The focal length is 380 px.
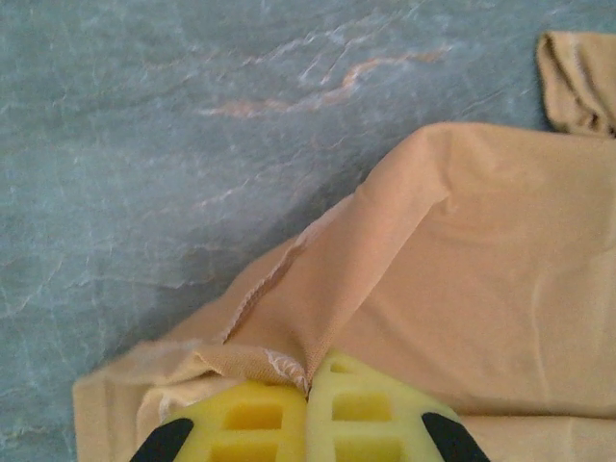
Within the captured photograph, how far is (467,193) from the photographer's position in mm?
259

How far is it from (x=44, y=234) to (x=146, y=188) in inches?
2.25

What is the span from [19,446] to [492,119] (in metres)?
0.349

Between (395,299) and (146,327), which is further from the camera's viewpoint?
(395,299)

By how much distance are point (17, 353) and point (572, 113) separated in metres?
0.400

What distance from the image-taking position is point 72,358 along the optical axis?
20.0 centimetres

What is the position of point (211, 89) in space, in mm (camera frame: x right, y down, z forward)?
(-54, -85, 223)

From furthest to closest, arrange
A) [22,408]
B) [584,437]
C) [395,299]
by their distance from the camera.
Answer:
[584,437], [395,299], [22,408]

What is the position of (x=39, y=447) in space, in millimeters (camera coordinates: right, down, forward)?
(-137, 112, 195)

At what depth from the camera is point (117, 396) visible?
20.0 centimetres

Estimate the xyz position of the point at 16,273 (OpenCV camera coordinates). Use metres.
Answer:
(-0.149, 0.022, 0.195)

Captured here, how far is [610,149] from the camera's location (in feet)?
0.907

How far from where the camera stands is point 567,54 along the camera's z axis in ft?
0.949

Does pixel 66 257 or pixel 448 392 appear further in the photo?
pixel 448 392

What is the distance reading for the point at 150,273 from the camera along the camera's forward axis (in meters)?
0.212

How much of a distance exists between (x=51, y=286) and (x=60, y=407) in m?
0.064

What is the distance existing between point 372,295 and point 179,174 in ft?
0.460

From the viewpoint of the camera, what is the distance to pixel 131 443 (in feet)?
0.658

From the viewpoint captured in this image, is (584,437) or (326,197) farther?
(584,437)

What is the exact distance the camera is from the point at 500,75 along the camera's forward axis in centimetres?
27.5

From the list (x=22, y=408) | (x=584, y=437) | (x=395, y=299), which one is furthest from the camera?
(x=584, y=437)

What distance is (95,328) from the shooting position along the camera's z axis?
0.204m

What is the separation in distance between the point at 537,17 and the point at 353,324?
0.883 feet
